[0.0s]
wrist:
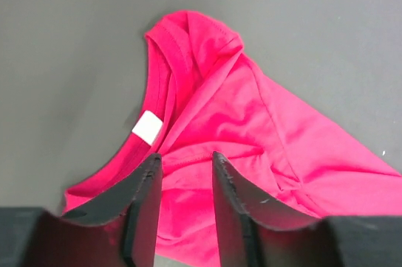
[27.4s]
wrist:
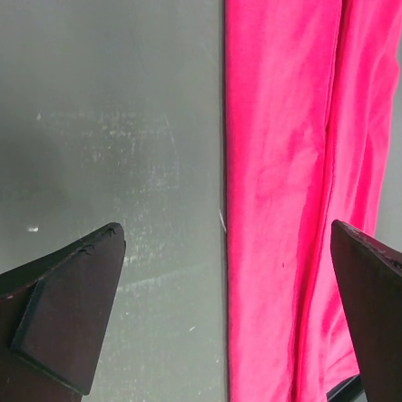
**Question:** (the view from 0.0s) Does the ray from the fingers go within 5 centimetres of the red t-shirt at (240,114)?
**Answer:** No.

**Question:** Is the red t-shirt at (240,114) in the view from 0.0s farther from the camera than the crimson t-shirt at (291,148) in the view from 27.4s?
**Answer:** Yes.

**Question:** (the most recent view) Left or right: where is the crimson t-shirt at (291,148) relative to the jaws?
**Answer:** Right.

